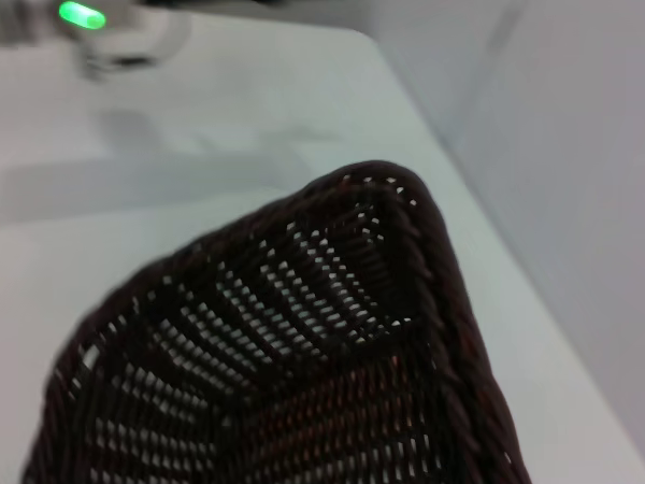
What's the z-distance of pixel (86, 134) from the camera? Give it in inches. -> 21.2 inches
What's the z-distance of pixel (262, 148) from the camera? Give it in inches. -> 23.3 inches
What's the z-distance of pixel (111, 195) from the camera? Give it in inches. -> 20.0 inches
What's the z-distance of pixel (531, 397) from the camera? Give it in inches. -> 21.5 inches
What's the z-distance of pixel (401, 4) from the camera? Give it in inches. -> 29.6 inches
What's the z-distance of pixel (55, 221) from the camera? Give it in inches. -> 18.8 inches
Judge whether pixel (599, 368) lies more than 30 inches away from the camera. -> no
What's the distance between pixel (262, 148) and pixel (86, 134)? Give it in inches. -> 5.8 inches
